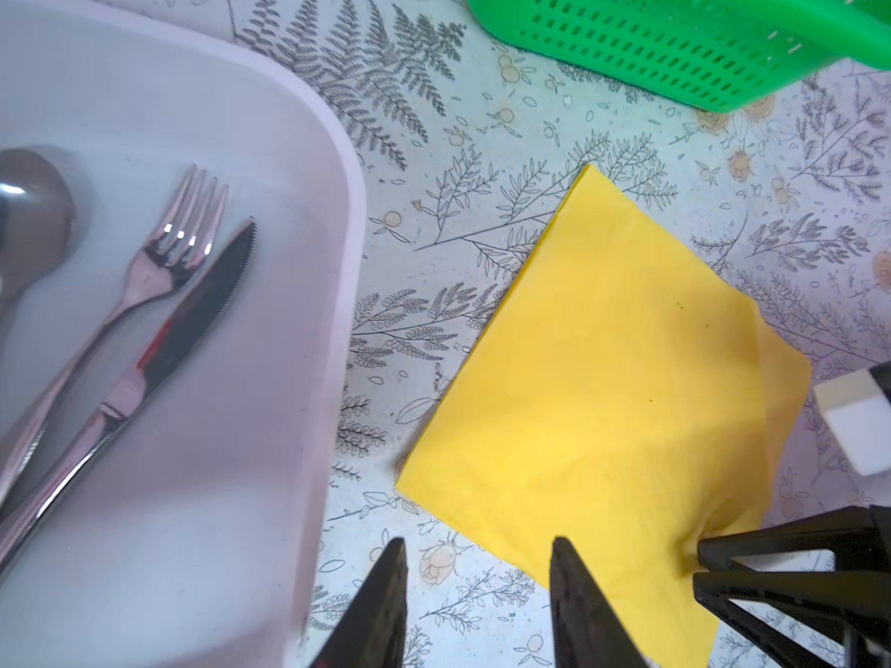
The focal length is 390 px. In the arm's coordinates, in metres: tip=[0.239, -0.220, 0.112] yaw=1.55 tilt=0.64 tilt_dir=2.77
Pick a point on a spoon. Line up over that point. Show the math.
Spoon: pixel (14, 208)
Where the gripper would land: (425, 474)
Offset right in the picture ≈ -0.159 m
Offset up in the picture ≈ 0.103 m
Picture right, in the arm's axes = (cos(yaw), sin(yaw)) = (cos(1.55), sin(1.55)) = (0.021, 1.000)
Picture up, in the arm's axes = (-sin(yaw), cos(yaw)) = (-1.000, 0.021)
Move = offset right × picture right + offset up × picture up = -0.159 × (0.021, 1.000) + 0.103 × (-1.000, 0.021) = (-0.106, -0.157) m
New position = tip + move = (0.239, -0.220) + (-0.106, -0.157) = (0.133, -0.377) m
Length of the move = √((-0.106)² + (-0.157)²) = 0.189 m
Already lined up (within 0.02 m)? 0.189 ≥ 0.02, so no
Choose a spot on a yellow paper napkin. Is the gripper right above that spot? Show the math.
Yellow paper napkin: pixel (605, 360)
Where the gripper would land: (425, 474)
Offset right in the picture ≈ 0.100 m
Offset up in the picture ≈ 0.052 m
Picture right, in the arm's axes = (cos(yaw), sin(yaw)) = (cos(1.55), sin(1.55)) = (0.021, 1.000)
Picture up, in the arm's axes = (-sin(yaw), cos(yaw)) = (-1.000, 0.021)
Move = offset right × picture right + offset up × picture up = 0.100 × (0.021, 1.000) + 0.052 × (-1.000, 0.021) = (-0.050, 0.101) m
New position = tip + move = (0.239, -0.220) + (-0.050, 0.101) = (0.189, -0.119) m
Length of the move = √((-0.050)² + 0.101²) = 0.113 m
Lined up (within 0.02 m)? 0.113 ≥ 0.02, so no
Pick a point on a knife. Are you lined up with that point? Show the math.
Knife: pixel (190, 318)
Where the gripper would land: (425, 474)
Offset right in the picture ≈ -0.103 m
Offset up in the picture ≈ 0.067 m
Picture right, in the arm's axes = (cos(yaw), sin(yaw)) = (cos(1.55), sin(1.55)) = (0.021, 1.000)
Picture up, in the arm's axes = (-sin(yaw), cos(yaw)) = (-1.000, 0.021)
Move = offset right × picture right + offset up × picture up = -0.103 × (0.021, 1.000) + 0.067 × (-1.000, 0.021) = (-0.069, -0.102) m
New position = tip + move = (0.239, -0.220) + (-0.069, -0.102) = (0.170, -0.322) m
Length of the move = √((-0.069)² + (-0.102)²) = 0.123 m
Lined up (within 0.02 m)? 0.123 ≥ 0.02, so no
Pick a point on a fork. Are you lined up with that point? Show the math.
Fork: pixel (178, 244)
Where the gripper would land: (425, 474)
Offset right in the picture ≈ -0.112 m
Offset up in the picture ≈ 0.099 m
Picture right, in the arm's axes = (cos(yaw), sin(yaw)) = (cos(1.55), sin(1.55)) = (0.021, 1.000)
Picture up, in the arm's axes = (-sin(yaw), cos(yaw)) = (-1.000, 0.021)
Move = offset right × picture right + offset up × picture up = -0.112 × (0.021, 1.000) + 0.099 × (-1.000, 0.021) = (-0.101, -0.110) m
New position = tip + move = (0.239, -0.220) + (-0.101, -0.110) = (0.138, -0.330) m
Length of the move = √((-0.101)² + (-0.110)²) = 0.149 m
Lined up (within 0.02 m)? 0.149 ≥ 0.02, so no
